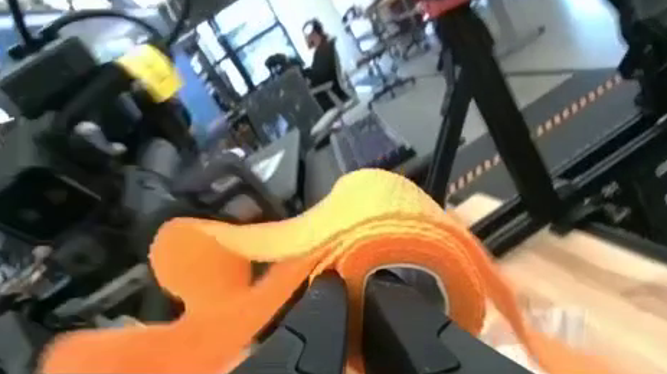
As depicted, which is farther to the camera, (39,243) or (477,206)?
(477,206)

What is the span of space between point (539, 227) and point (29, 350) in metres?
0.573

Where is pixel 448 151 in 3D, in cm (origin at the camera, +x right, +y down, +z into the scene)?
(13.6, -4.2, 56.4)

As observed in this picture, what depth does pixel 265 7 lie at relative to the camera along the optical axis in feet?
16.286

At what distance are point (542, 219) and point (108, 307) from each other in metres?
0.536

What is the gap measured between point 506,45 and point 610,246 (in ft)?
14.252

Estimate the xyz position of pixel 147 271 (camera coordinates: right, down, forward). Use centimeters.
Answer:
(-9.3, 4.2, 22.8)

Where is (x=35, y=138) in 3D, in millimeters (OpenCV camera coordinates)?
(-138, -22, 210)

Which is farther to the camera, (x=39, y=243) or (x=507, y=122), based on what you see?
(x=507, y=122)

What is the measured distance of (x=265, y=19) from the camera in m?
4.960

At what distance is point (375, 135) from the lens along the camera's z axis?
1082mm

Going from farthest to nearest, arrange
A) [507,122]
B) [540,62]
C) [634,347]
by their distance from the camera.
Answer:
[540,62], [507,122], [634,347]

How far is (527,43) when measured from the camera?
4327 millimetres

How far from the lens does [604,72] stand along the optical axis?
9.574ft

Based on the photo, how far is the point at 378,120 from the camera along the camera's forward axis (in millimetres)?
1204

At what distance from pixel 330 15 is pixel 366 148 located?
14.868 feet

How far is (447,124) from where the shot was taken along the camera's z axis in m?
0.562

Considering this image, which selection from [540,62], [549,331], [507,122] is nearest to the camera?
[549,331]

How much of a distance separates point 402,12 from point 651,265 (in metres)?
5.293

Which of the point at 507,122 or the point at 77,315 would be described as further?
the point at 507,122

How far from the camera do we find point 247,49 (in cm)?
490.3

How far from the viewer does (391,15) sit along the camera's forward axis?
529.7cm

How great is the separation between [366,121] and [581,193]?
0.716 metres
